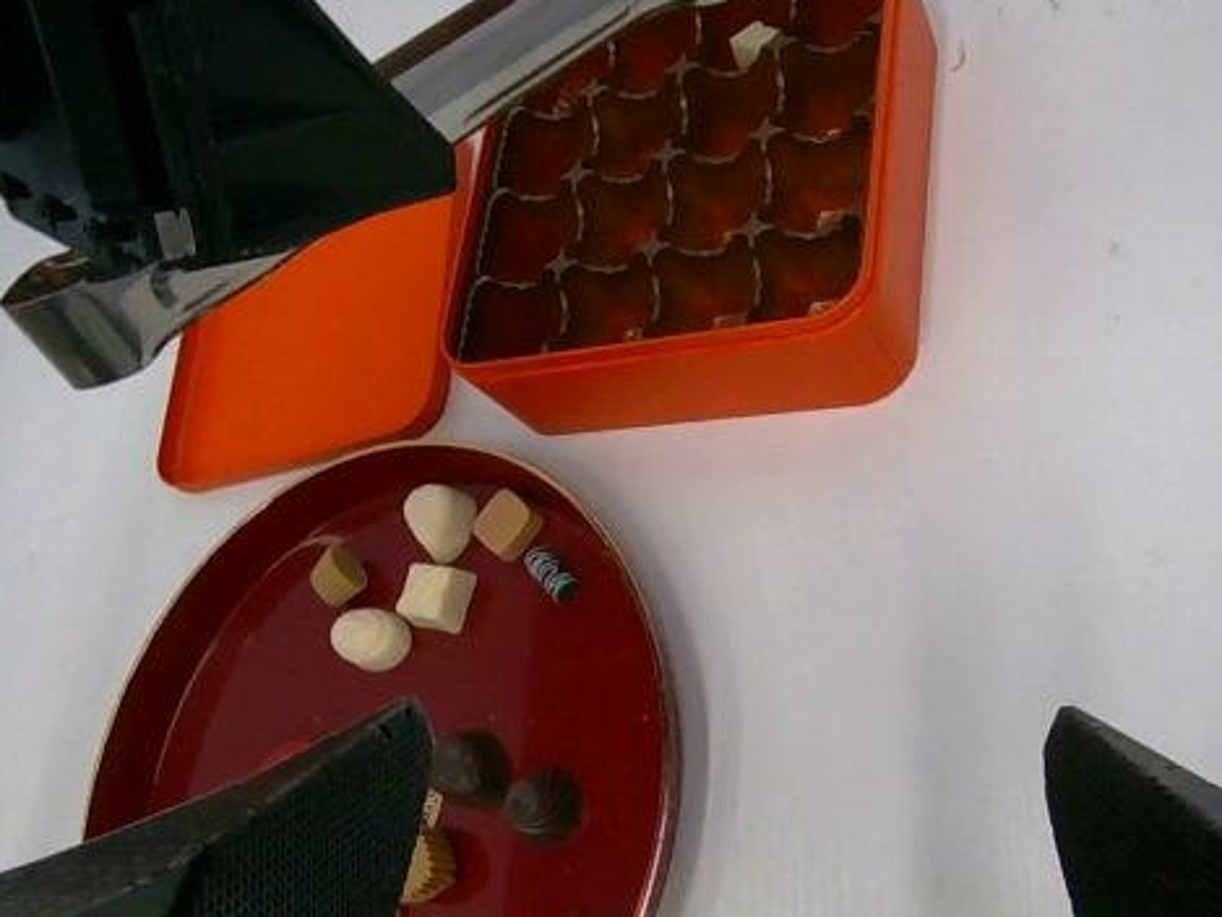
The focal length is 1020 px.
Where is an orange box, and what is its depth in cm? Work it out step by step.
Location: (629, 293)
Opposite edges: (470, 208), (926, 208)
Span in the image = 926 - 470 = 456 px
Real span ≈ 19.2 cm
Distance = focal length × real span / span in the image = 1020 × 19.2 / 456 = 42.9 cm
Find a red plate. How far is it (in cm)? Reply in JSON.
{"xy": [235, 683], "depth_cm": 48.3}
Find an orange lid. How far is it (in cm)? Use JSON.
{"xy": [321, 366], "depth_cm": 52.7}
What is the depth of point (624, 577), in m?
0.384
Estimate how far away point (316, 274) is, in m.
0.551
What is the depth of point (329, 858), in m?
0.115
